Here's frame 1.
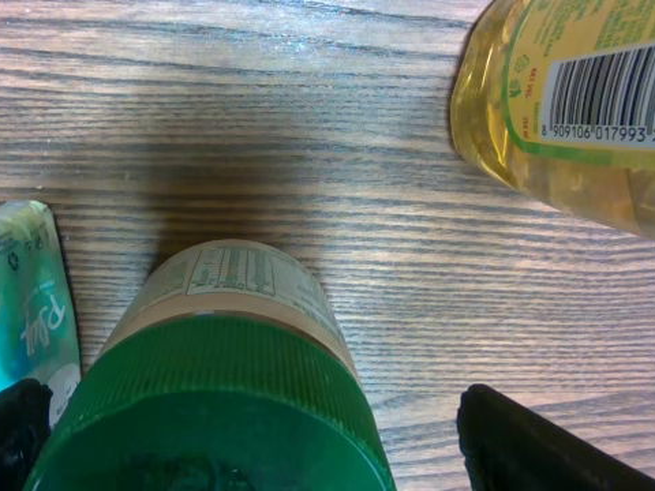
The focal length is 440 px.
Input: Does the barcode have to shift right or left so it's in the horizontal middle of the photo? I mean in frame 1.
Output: left
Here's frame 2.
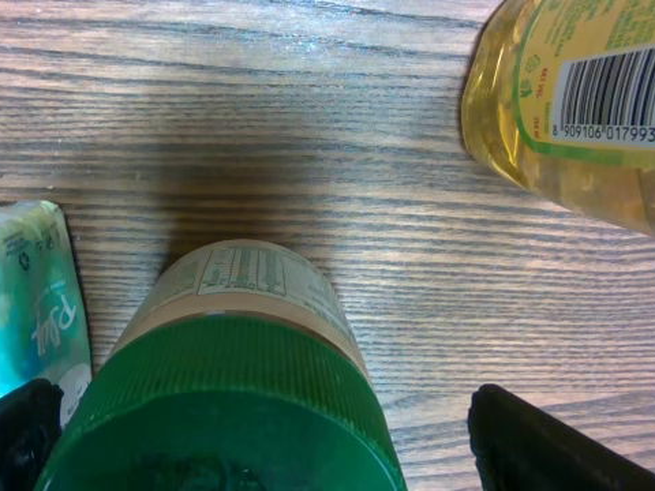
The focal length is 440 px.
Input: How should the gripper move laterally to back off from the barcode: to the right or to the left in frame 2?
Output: left
